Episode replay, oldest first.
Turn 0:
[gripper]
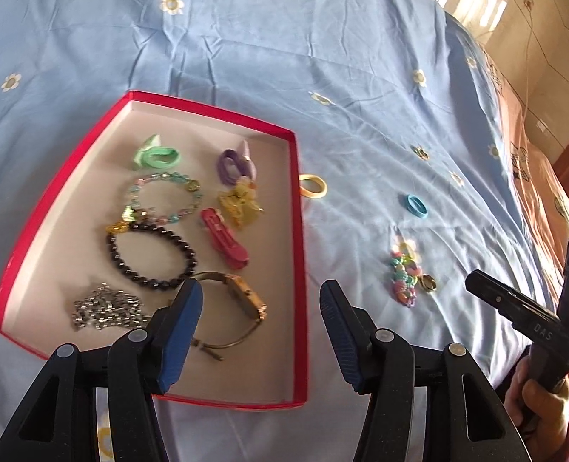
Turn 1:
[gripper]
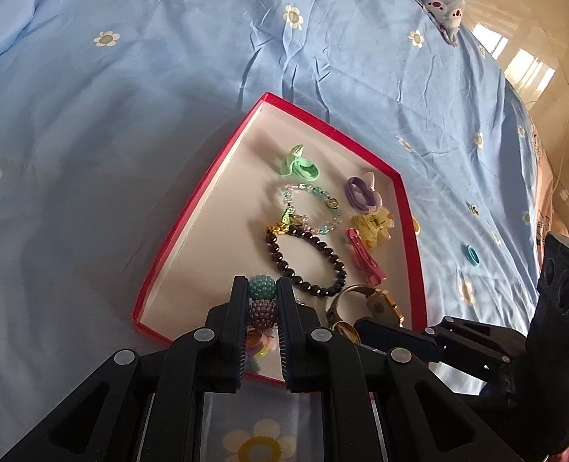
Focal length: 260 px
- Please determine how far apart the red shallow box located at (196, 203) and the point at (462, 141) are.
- 69.7 centimetres.
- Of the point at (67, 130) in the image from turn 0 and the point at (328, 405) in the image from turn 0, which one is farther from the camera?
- The point at (67, 130) in the image from turn 0.
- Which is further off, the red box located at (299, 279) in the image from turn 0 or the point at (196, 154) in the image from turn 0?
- The point at (196, 154) in the image from turn 0.
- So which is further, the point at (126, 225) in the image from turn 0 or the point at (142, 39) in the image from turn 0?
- The point at (142, 39) in the image from turn 0.
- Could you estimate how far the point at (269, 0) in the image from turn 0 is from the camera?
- 36.4 centimetres.
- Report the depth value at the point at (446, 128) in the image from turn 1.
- 53.1 centimetres.
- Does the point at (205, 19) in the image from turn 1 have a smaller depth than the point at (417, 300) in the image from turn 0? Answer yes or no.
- No.
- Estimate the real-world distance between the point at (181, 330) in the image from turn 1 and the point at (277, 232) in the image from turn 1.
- 10.4 centimetres.
